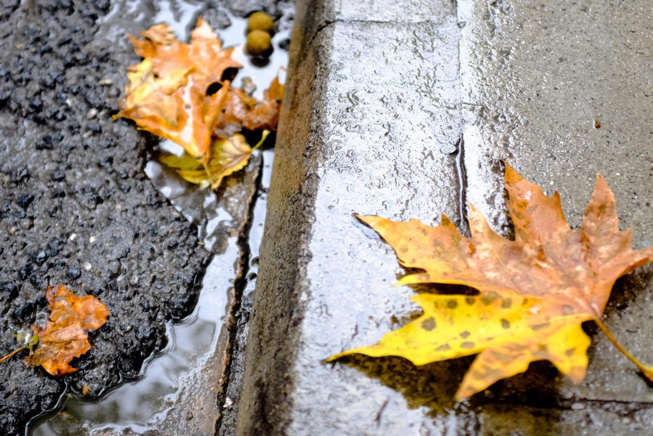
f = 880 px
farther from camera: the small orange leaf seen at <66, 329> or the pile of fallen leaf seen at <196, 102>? The pile of fallen leaf
